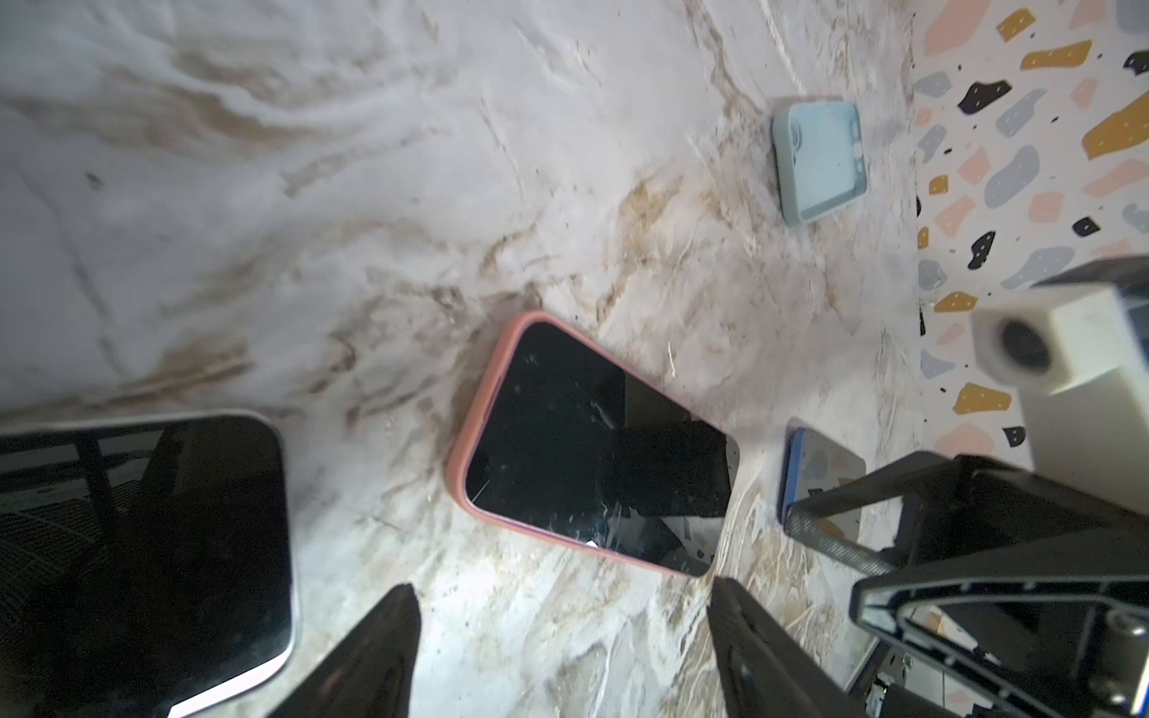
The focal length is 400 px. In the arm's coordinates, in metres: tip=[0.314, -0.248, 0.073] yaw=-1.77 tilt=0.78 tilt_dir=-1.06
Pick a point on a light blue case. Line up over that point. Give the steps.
Light blue case: pixel (815, 130)
Where the gripper would land: (451, 529)
Error right in the image ≈ 0.287 m
Error up in the image ≈ 0.232 m
Image right, in the arm's axes = (cos(yaw), sin(yaw)) = (cos(-1.77), sin(-1.77)) = (-0.198, -0.980)
Image up, in the arm's axes = (-sin(yaw), cos(yaw)) = (0.980, -0.198)
Move = error right · image right + error up · image up = 0.287 · (-0.198, -0.980) + 0.232 · (0.980, -0.198) = (0.171, -0.327) m
Goal = tip + move = (0.314, -0.248) + (0.171, -0.327) = (0.485, -0.575) m
Distance to move = √(0.171² + (-0.327)²) = 0.369 m
Lined up already (within 0.02 m)? 0.369 ≥ 0.02, so no
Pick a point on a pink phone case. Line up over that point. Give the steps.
Pink phone case: pixel (504, 350)
Where the gripper would land: (451, 529)
Error right in the image ≈ 0.015 m
Error up in the image ≈ 0.060 m
Image right, in the arm's axes = (cos(yaw), sin(yaw)) = (cos(-1.77), sin(-1.77)) = (-0.198, -0.980)
Image up, in the arm's axes = (-sin(yaw), cos(yaw)) = (0.980, -0.198)
Move = error right · image right + error up · image up = 0.015 · (-0.198, -0.980) + 0.060 · (0.980, -0.198) = (0.056, -0.027) m
Goal = tip + move = (0.314, -0.248) + (0.056, -0.027) = (0.370, -0.275) m
Distance to move = √(0.056² + (-0.027)²) = 0.062 m
Lined up already (within 0.02 m)? 0.062 ≥ 0.02, so no
